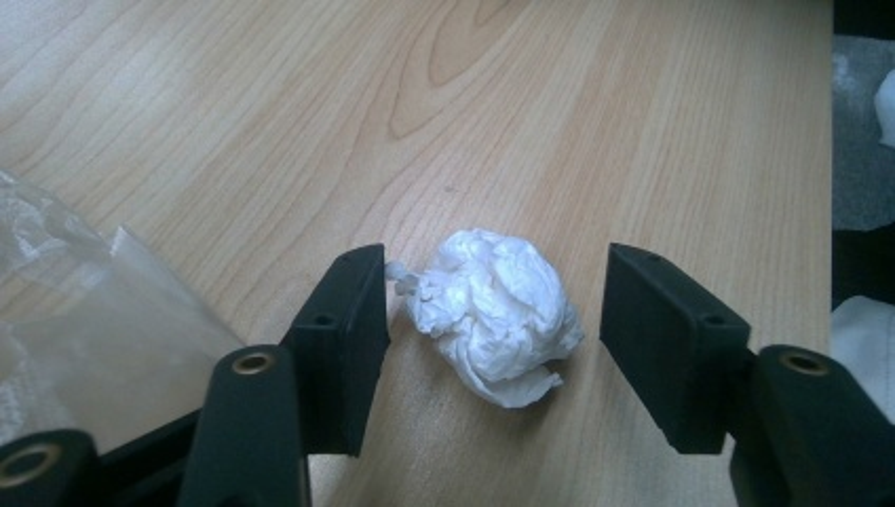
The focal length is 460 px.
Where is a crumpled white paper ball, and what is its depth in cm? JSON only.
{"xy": [497, 311], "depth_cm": 9.3}
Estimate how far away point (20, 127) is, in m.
0.139
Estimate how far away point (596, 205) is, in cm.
13.9
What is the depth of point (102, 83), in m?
0.151
